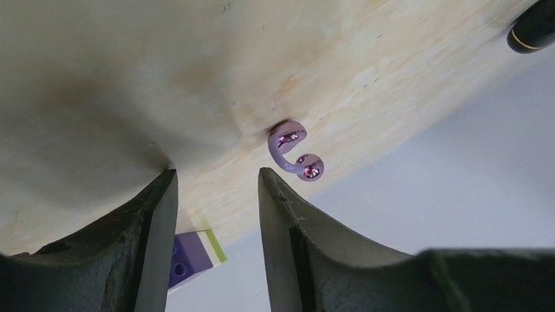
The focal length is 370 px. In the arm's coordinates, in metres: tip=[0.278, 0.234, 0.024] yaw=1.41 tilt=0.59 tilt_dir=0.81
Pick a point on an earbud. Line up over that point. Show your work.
Earbud: pixel (287, 134)
Where the gripper would land: (205, 154)
Offset right in the picture ~ 0.038 m
Offset up in the picture ~ -0.012 m, after correcting for the viewing angle (in raw pixels, the point is above the landing spot)
Picture right, in the arm's axes = (cos(yaw), sin(yaw)) = (cos(1.41), sin(1.41)) = (0.160, 0.987)
Picture up, in the arm's axes = (-sin(yaw), cos(yaw)) = (-0.987, 0.160)
Move = offset right * picture right + offset up * picture up = 0.038 * (0.160, 0.987) + (-0.012) * (-0.987, 0.160) = (0.018, 0.036) m
Goal = tip + move = (0.278, 0.234) + (0.018, 0.036) = (0.296, 0.270) m
Distance to move = sqrt(0.018**2 + 0.036**2) = 0.040 m
Lined up already (within 0.02 m)? 0.040 >= 0.02, so no
